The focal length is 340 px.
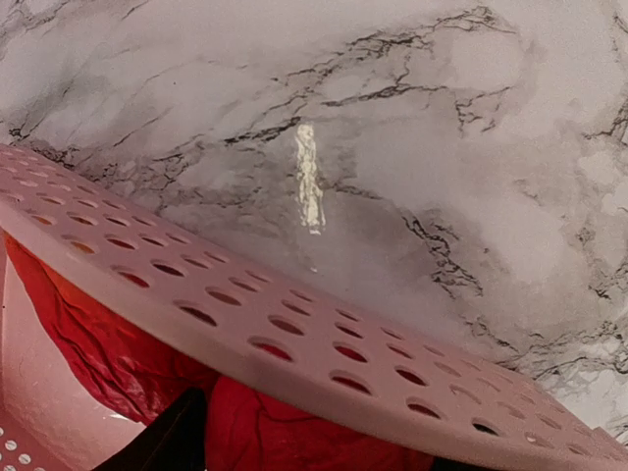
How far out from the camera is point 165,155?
0.13m

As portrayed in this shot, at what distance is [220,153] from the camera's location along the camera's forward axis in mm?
126

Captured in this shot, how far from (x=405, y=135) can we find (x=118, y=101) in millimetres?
126

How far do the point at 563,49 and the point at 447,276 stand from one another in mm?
116

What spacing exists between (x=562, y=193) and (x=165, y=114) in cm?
16.7

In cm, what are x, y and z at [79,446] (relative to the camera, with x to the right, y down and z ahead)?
(-14.0, 13.2, 14.7)

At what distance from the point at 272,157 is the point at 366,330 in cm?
7.0

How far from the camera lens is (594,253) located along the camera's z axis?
0.11 metres

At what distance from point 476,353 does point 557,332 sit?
40 millimetres

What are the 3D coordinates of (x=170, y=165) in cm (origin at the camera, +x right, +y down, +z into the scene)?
(-5.5, -2.7, 12.9)

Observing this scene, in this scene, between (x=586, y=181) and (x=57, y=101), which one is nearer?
(x=586, y=181)

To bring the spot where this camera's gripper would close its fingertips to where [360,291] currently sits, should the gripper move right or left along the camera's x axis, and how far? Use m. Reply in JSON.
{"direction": "right", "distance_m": 0.019}

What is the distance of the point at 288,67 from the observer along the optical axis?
0.12 metres

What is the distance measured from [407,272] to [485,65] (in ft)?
0.29

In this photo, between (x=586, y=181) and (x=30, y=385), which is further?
(x=30, y=385)

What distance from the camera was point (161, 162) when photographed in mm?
129

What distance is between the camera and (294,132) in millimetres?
122

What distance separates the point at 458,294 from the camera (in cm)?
11.7

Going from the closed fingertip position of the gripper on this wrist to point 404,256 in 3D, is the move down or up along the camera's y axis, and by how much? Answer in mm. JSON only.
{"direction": "up", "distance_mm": 43}

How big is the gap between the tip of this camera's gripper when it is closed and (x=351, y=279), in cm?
4.8

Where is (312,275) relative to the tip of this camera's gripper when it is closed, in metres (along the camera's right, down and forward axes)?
(0.001, -0.036, 0.030)

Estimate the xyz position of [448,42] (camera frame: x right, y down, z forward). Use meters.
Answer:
(0.057, -0.075, 0.112)

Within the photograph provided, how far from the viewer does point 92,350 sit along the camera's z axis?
106 millimetres

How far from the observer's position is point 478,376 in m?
0.09

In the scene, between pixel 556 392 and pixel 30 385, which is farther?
pixel 30 385
